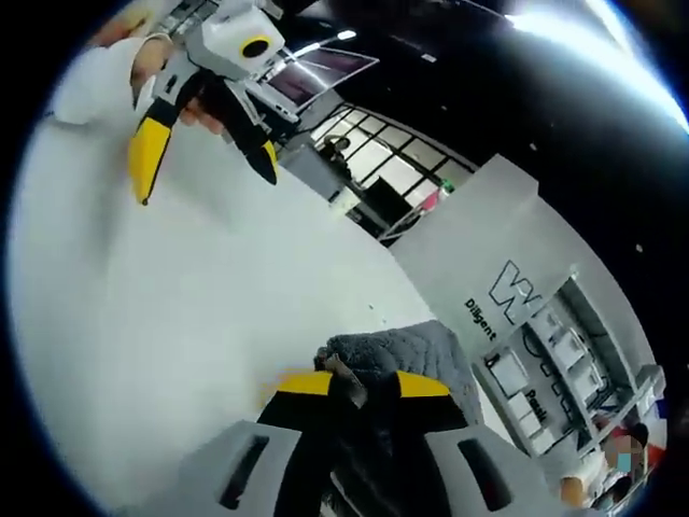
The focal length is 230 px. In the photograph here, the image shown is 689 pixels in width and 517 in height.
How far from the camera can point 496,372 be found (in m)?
1.652

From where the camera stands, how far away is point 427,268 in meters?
2.658

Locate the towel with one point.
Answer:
(415, 350)

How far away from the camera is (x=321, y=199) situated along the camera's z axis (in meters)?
0.712

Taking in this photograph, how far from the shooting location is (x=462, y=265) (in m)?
2.463

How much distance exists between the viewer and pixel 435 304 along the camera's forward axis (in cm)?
254.5

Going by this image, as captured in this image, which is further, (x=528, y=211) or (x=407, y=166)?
(x=407, y=166)

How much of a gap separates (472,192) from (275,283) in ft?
9.514

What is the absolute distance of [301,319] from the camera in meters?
0.227

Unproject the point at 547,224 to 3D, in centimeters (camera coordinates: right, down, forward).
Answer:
(226.0, -52.9, 197.3)

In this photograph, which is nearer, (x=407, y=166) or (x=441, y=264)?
(x=441, y=264)

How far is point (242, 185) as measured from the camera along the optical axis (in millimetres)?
319

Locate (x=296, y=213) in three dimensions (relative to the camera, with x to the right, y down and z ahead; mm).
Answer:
(-121, -110, 434)

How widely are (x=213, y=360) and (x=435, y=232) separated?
9.219 ft

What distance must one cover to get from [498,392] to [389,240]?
220.9 cm

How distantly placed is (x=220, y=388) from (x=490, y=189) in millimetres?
3054

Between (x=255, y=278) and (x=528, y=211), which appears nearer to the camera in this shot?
(x=255, y=278)

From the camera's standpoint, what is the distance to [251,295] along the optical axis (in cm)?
19.0
